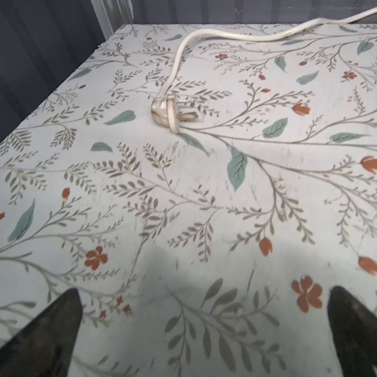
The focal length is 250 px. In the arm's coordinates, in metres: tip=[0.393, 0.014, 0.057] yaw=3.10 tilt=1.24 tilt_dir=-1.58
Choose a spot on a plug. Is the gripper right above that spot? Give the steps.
Plug: pixel (171, 113)
Spot straight below the gripper: (212, 334)
Error right in the picture: about -0.026 m
Error up in the picture: about 0.139 m
Picture right, in the arm's axes = (cos(yaw), sin(yaw)) = (cos(3.10), sin(3.10)) = (-0.999, 0.042)
Picture up, in the arm's axes = (-sin(yaw), cos(yaw)) = (-0.042, -0.999)
Move = error right * picture right + error up * picture up = -0.026 * (-0.999, 0.042) + 0.139 * (-0.042, -0.999) = (0.020, -0.140) m
New position = tip + move = (0.393, 0.014) + (0.020, -0.140) = (0.413, -0.126) m
Length of the move = sqrt(0.020^2 + (-0.140)^2) = 0.141 m
Lined up (within 0.02 m)? 0.141 >= 0.02, so no
